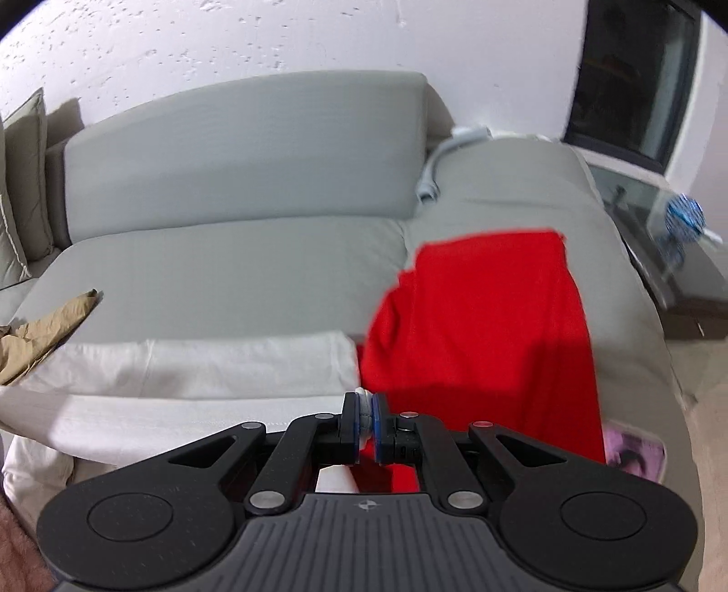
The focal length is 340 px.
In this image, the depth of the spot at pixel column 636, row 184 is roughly 60.7 cm.
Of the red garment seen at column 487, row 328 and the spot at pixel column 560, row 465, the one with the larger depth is the red garment seen at column 487, row 328.
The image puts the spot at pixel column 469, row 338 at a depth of 27.3 cm.
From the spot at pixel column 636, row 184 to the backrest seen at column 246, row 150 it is 90.4 cm.
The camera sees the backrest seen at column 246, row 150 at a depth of 53.7 cm.
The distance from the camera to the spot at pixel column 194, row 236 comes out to 53.2 cm.
